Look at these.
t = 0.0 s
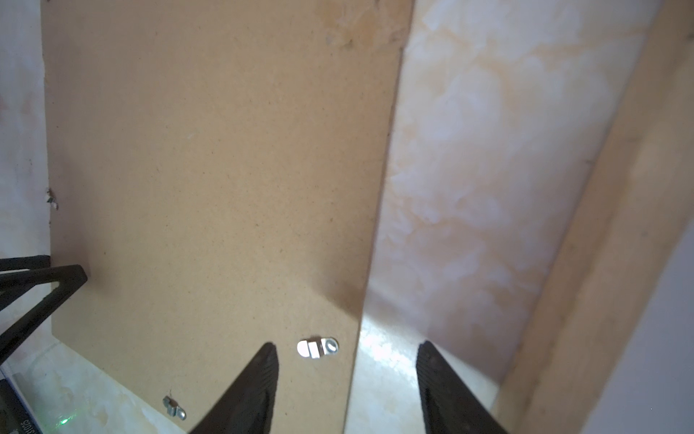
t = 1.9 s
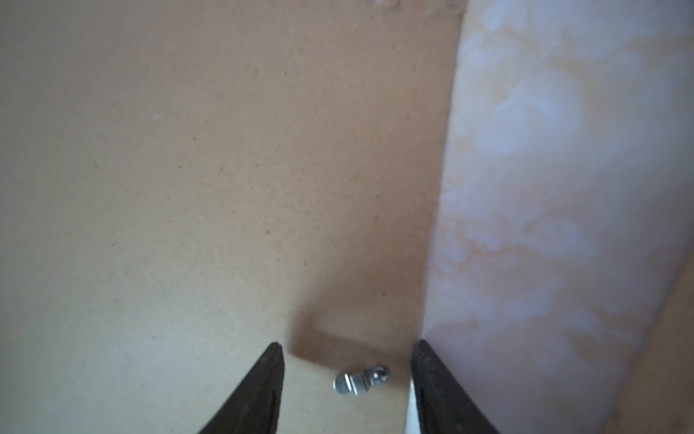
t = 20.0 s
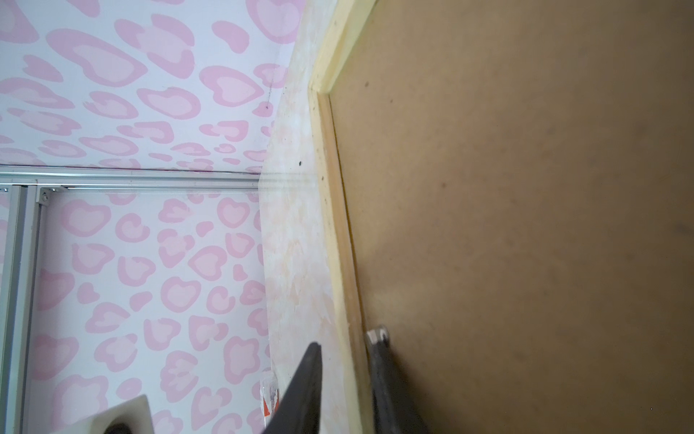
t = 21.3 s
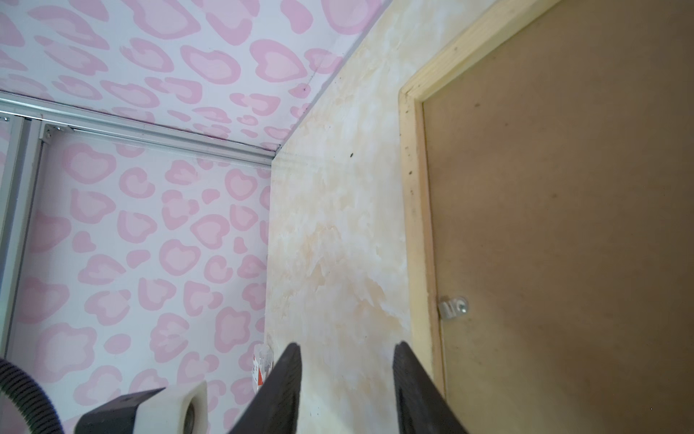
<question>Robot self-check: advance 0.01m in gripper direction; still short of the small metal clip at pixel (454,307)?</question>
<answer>Yes.</answer>
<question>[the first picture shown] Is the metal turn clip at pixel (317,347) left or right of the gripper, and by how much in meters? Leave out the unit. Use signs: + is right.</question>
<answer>-0.013</answer>
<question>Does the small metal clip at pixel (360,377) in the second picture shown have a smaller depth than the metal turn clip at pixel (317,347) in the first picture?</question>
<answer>Yes.</answer>
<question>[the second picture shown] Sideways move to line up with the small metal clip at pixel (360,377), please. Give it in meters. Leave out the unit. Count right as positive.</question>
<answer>+0.007</answer>
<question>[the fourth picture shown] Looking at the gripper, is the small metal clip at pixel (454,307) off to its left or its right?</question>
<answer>right</answer>
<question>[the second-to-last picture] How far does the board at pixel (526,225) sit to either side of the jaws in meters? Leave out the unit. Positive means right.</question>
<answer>+0.039</answer>
